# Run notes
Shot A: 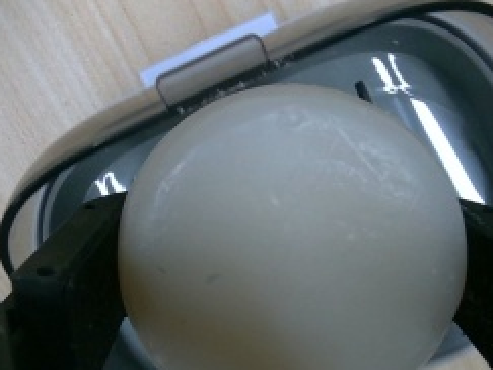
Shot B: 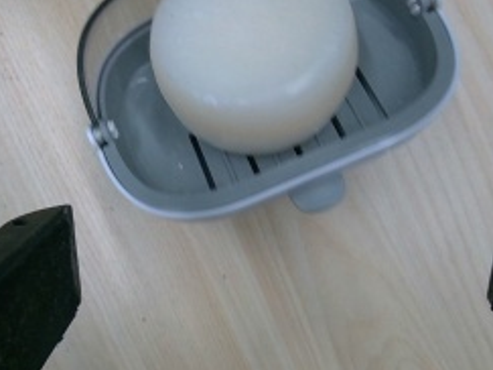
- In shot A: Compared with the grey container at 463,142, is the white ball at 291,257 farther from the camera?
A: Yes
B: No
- B
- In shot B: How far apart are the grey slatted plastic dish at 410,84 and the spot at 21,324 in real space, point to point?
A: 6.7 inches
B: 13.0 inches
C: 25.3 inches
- A
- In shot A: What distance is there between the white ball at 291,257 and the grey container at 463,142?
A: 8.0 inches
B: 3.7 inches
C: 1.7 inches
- B
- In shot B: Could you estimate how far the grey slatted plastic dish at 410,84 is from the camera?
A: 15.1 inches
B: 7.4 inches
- B
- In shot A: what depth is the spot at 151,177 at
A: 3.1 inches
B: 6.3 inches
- A
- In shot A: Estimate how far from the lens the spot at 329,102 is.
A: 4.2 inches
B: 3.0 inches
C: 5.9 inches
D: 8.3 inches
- B
